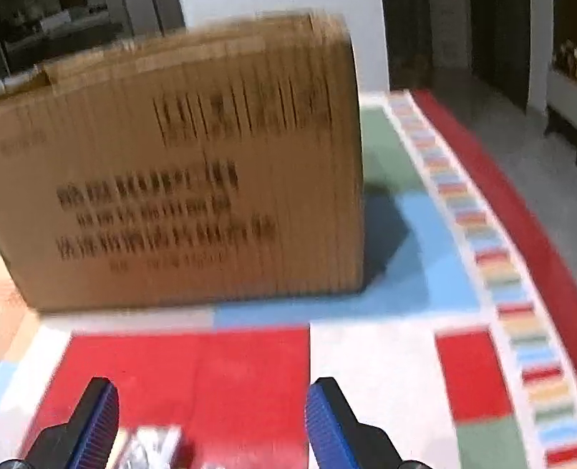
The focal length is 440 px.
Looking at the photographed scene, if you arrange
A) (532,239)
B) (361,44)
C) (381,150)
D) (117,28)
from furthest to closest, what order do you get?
(117,28)
(361,44)
(381,150)
(532,239)

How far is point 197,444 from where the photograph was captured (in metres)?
0.19

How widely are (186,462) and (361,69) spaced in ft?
4.24

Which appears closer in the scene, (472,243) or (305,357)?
(305,357)

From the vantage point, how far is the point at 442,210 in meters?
0.33

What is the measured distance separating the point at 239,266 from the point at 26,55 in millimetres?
3451

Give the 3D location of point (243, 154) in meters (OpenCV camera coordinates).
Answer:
(-0.021, -0.039, 0.209)

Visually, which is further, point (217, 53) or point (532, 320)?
point (532, 320)

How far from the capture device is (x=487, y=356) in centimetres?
21.9

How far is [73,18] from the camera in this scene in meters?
2.82

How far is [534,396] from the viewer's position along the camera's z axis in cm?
19.3

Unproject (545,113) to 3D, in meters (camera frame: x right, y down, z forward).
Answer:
(1.465, -0.688, 2.118)

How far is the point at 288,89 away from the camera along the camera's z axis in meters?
0.19

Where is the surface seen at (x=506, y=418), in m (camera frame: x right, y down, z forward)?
(0.112, 0.086, 0.186)

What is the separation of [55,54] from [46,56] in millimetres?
76

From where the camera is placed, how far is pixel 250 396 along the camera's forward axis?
215mm

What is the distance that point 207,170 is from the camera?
214mm

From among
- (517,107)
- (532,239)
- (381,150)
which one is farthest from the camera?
(517,107)

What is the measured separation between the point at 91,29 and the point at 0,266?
322.4 cm

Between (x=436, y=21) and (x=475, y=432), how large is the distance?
134.00 inches

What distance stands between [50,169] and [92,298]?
0.314 ft

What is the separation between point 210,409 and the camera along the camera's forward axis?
0.21 m
